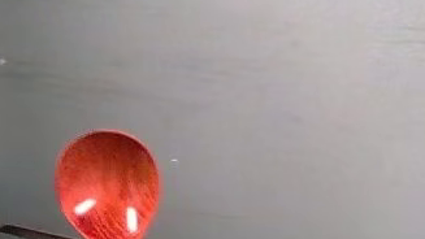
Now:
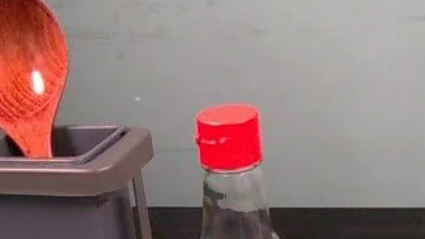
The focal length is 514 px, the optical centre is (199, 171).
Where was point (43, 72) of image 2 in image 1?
[137, 207]
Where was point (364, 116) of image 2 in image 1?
[385, 215]
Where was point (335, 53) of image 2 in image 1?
[367, 154]
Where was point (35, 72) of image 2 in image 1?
[131, 207]
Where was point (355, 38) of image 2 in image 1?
[388, 143]
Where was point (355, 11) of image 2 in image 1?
[392, 119]
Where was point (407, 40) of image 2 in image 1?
out of view
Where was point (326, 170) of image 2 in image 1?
out of view
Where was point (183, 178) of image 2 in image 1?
out of view
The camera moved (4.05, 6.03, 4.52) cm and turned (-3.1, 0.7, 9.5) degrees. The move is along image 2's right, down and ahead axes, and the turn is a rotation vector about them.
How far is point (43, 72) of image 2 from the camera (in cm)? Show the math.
Match in image 1: (137, 207)
Lens distortion: small
With the camera's turn undone = (137, 207) rotated by (3.1, -0.7, -9.5) degrees = (135, 190)
Parallax in y = 190 - 72 = 118 px
Pixels from centre = 190 - 171 = 19 px
Depth = (focal length · move down - pixels from centre · move ahead) / parallax = (514 · 6.03 - 19 · 4.52) / 118 = (3099.42 - 85.88) / 118 = 3013.54 / 118 = 25.5 cm
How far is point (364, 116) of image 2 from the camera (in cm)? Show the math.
Match in image 1: (385, 215)
Lens distortion: small
With the camera's turn undone = (385, 215) rotated by (3.1, -0.7, -9.5) degrees = (380, 157)
Parallax in y = 157 - 116 = 41 px
Pixels from centre = 157 - 171 = -14 px
Depth = (focal length · move down - pixels from centre · move ahead) / parallax = (514 · 6.03 - (-14) · 4.52) / 41 = (3099.42 - (-63.28)) / 41 = 3162.7 / 41 = 77.1 cm
